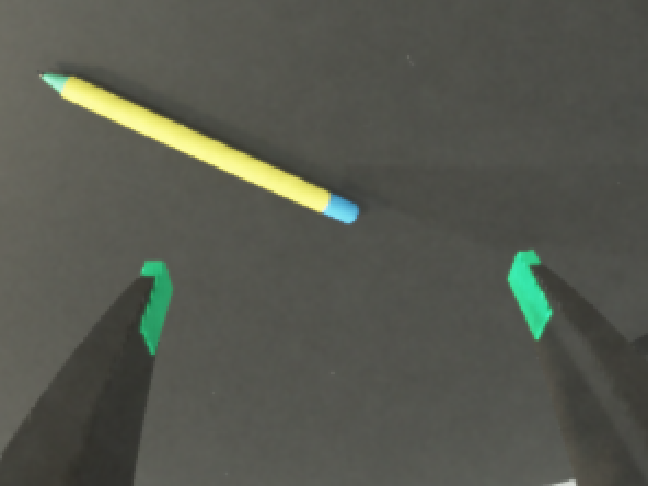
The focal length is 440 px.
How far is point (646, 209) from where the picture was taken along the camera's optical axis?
19.6 centimetres

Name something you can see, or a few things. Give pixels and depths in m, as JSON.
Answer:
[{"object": "pen", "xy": [202, 147], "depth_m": 0.155}]

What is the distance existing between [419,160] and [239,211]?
7.9cm

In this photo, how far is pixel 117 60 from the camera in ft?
0.451

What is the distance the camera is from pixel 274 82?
0.483 ft

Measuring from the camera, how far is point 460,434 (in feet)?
1.211

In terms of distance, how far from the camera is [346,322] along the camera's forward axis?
9.48 inches

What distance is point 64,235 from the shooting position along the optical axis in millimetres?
194

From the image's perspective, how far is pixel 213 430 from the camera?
1.123ft

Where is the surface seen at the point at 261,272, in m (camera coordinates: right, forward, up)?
(-0.030, 0.212, -0.015)

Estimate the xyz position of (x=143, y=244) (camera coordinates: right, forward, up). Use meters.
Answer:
(-0.087, 0.198, -0.002)

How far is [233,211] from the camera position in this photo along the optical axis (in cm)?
18.6
